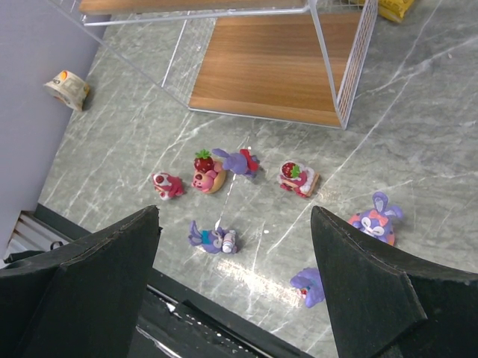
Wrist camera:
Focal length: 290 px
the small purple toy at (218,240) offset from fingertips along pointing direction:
5 in
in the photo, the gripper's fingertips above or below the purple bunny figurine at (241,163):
below
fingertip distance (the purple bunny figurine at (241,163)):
12 in
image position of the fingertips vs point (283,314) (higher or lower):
higher
